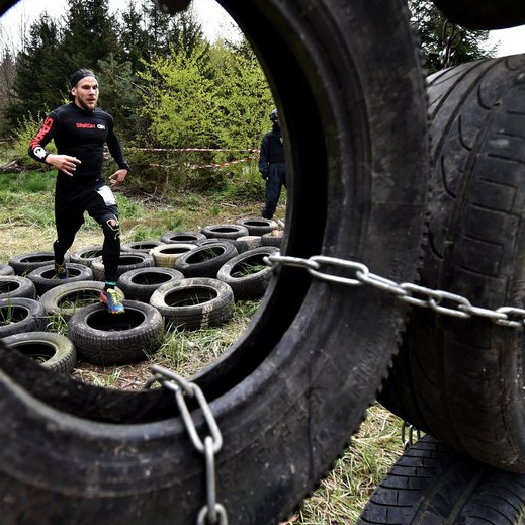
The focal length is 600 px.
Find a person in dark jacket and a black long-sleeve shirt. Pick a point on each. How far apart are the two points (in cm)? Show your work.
Person in dark jacket: pixel (83, 177), depth ~ 421.7 cm
Black long-sleeve shirt: pixel (79, 141), depth ~ 420.4 cm
Gap across the image ~ 25.6 cm
Depth gap = 421.7 - 420.4 = 1.3 cm
Total distance = sqrt(gap across the image**2 + depth gap**2) = sqrt(25.6**2 + 1.3**2) = 25.6 cm
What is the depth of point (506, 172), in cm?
160.9
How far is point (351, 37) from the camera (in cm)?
142.1
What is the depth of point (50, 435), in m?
1.250
